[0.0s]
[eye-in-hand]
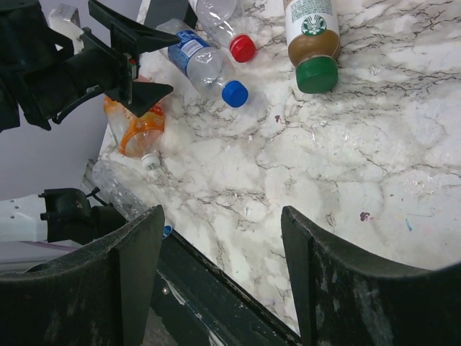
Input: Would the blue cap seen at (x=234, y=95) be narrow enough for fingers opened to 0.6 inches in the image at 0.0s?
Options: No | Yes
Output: No
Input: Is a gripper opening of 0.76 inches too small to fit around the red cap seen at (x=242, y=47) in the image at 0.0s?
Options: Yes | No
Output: Yes
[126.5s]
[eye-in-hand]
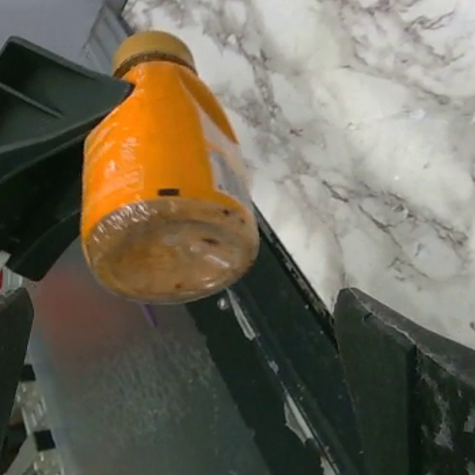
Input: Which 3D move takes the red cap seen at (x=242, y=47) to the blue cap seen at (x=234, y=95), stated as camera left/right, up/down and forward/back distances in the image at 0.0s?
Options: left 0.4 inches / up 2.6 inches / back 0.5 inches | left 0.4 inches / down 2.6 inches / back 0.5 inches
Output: left 0.4 inches / down 2.6 inches / back 0.5 inches
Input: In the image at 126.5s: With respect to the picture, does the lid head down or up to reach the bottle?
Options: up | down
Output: down
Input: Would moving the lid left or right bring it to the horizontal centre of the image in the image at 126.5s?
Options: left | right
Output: right
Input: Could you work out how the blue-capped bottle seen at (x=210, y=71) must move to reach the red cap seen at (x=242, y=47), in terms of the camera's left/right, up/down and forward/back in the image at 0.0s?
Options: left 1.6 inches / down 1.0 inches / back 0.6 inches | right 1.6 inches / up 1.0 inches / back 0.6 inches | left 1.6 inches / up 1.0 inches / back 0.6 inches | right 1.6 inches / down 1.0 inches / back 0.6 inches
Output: right 1.6 inches / up 1.0 inches / back 0.6 inches
